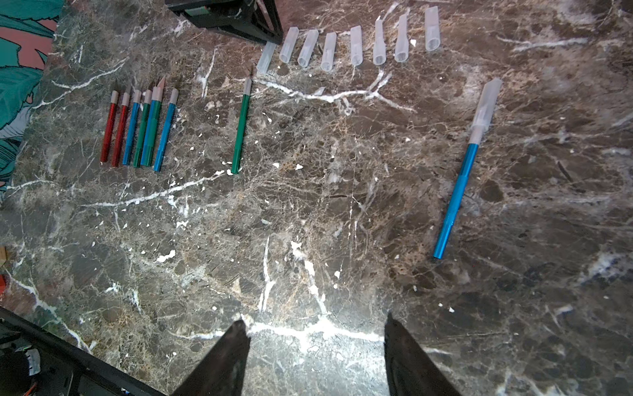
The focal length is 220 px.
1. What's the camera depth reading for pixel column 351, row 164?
~22.5 centimetres
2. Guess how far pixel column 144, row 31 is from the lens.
~38.2 centimetres
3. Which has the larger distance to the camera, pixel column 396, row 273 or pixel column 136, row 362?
pixel column 136, row 362
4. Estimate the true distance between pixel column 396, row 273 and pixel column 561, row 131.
~16.6 centimetres
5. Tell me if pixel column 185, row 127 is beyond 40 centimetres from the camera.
no
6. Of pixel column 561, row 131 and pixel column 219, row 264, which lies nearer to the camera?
pixel column 561, row 131
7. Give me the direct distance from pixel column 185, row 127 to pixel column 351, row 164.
~24.3 centimetres
